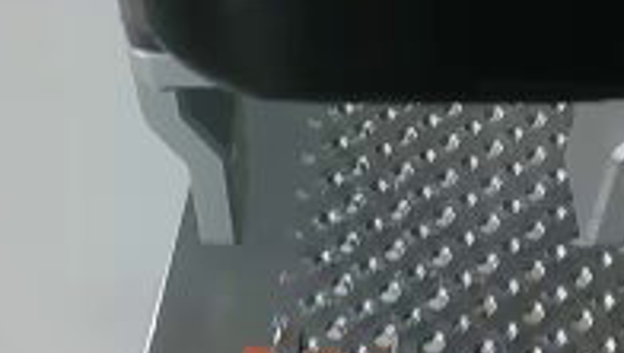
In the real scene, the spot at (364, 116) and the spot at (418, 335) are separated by 11.1 centimetres, point to point.
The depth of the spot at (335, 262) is 40.6 centimetres.
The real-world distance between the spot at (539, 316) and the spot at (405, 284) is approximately 5.7 centimetres.
